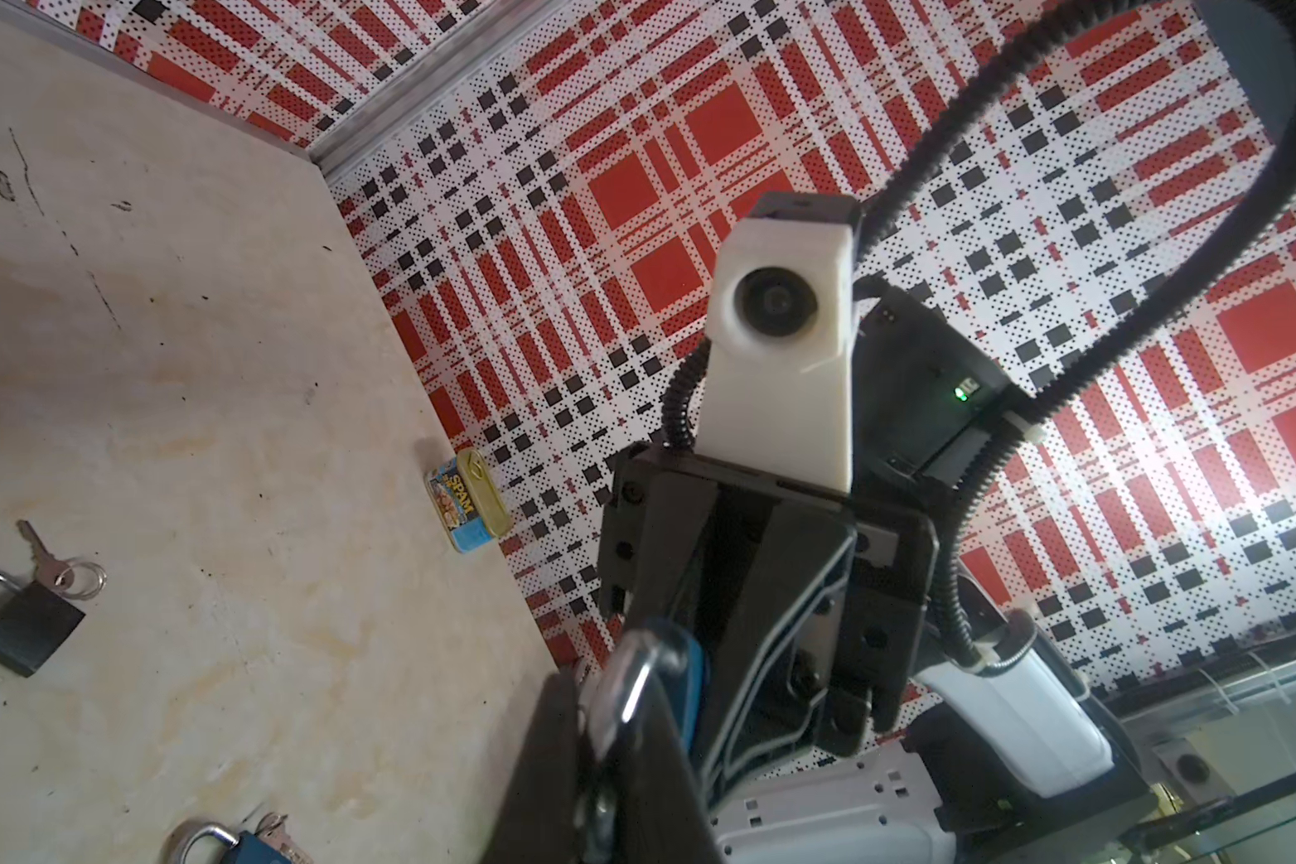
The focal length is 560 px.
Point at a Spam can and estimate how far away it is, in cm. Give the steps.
Location: (463, 492)
Endpoints: (449, 460), (486, 542)
Span in pixels = sqrt((486 - 449)^2 + (542 - 460)^2) = 90 px
Actual span: about 9.2 cm
Distance = focal length * actual span / span in pixels = 560 * 9.2 / 90 = 57.2 cm
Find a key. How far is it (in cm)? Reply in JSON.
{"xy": [269, 831], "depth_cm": 32.4}
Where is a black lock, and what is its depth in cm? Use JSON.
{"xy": [37, 620], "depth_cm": 26.7}
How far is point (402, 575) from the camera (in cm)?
52.2
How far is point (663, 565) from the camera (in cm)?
15.4
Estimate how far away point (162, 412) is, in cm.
38.2
